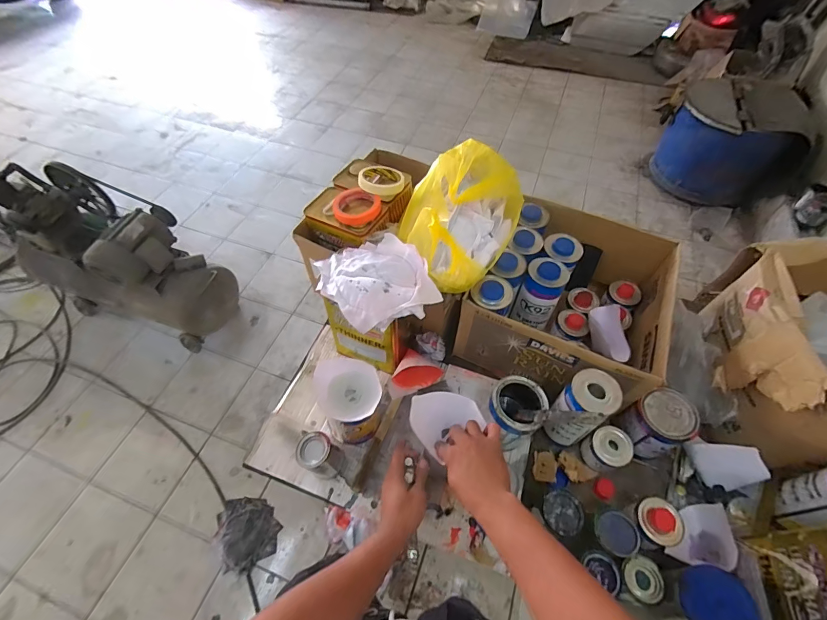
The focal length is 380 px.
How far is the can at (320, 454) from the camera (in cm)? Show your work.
Endpoints: (294, 455), (345, 456)
Real span: about 9.4 cm
Span in the image = sqrt((345 - 294)^2 + (456 - 455)^2) = 51 px
Distance = focal length * real span / span in the image = 380 * 9.4 / 51 = 70.0 cm
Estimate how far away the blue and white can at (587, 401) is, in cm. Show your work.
Endpoints: (545, 433), (614, 378)
Real span: about 16.2 cm
Span in the image = sqrt((614 - 545)^2 + (433 - 378)^2) = 88 px
Distance = focal length * real span / span in the image = 380 * 16.2 / 88 = 70.0 cm
